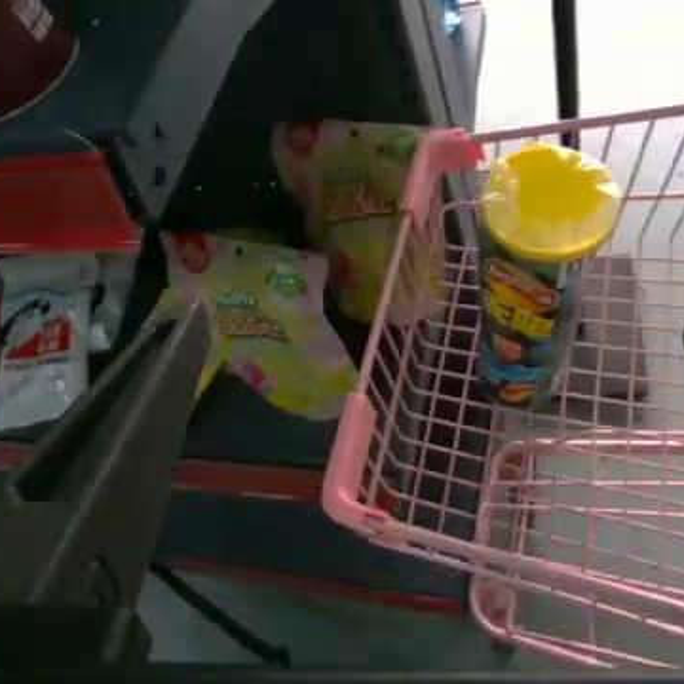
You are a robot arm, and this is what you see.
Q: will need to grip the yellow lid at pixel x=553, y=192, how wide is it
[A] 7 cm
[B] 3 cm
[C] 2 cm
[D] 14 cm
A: A
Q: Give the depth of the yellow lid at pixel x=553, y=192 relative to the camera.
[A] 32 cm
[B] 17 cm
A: A
